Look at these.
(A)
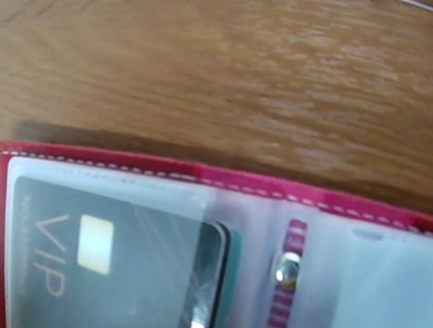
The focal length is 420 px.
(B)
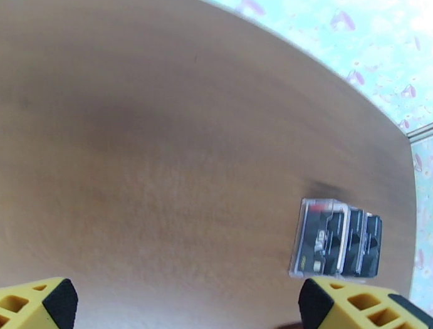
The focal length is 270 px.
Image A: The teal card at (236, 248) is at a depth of 78 millimeters.
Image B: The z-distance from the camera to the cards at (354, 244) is 307 millimeters.
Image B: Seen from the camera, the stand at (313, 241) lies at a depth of 325 millimeters.
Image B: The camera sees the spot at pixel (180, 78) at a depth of 306 millimeters.
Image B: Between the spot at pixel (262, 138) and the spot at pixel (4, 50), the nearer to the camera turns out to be the spot at pixel (4, 50).
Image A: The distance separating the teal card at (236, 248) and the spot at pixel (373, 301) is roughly 28 millimeters.
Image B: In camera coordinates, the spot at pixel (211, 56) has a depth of 337 millimeters.
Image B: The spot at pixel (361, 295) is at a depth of 70 millimeters.
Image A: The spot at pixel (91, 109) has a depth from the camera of 97 millimeters.
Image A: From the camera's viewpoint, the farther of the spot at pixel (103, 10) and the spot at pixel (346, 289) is the spot at pixel (103, 10).
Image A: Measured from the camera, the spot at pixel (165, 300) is 80 millimeters away.
